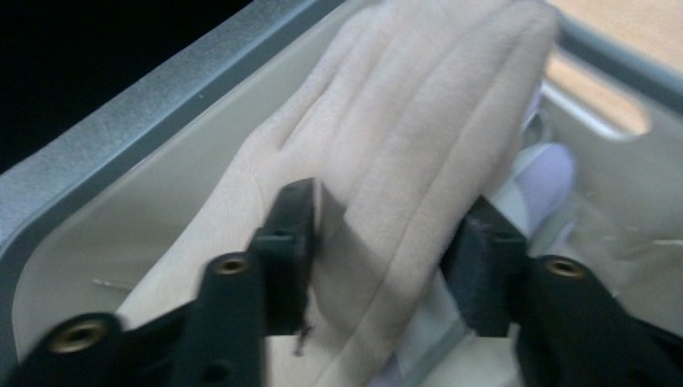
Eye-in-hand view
lens-to-white glove seen at (546, 173) distance: 5.0 in
the spot at (519, 223) distance from the white glove seen at (546, 173): 0.9 in
distance from camera to the spot at (392, 168): 3.4 in
closer to camera (the spot at (258, 241) vs the spot at (519, 223)): the spot at (258, 241)
the spot at (252, 50) depth (from camera): 6.7 in
